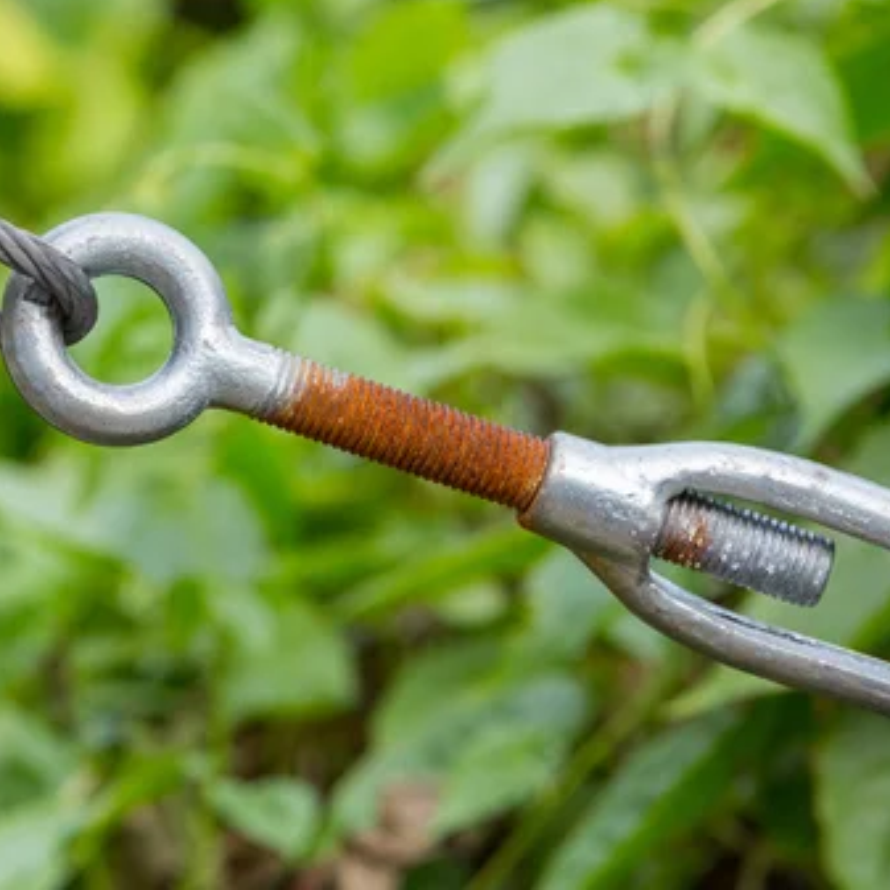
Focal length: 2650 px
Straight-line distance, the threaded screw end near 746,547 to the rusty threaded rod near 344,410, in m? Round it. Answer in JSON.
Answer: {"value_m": 0.07}
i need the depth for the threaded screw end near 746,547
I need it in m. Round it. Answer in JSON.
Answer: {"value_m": 0.44}
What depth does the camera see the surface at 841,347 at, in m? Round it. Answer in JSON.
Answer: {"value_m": 0.63}
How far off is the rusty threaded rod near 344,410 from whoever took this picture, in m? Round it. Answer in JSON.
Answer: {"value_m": 0.44}
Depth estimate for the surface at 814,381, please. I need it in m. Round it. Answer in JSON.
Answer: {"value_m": 0.62}
